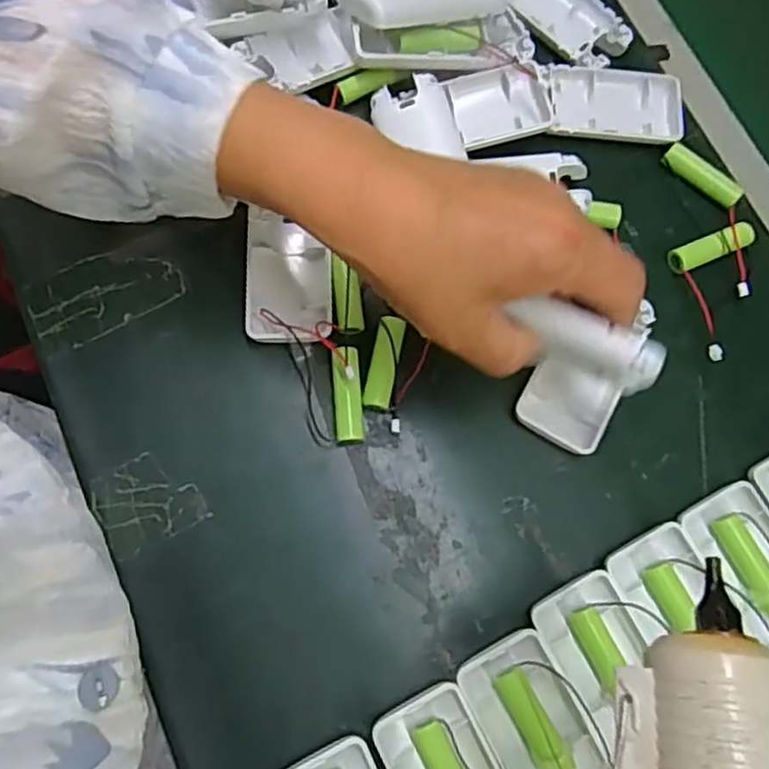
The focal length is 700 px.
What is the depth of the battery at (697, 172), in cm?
41.8
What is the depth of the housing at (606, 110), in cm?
43.0
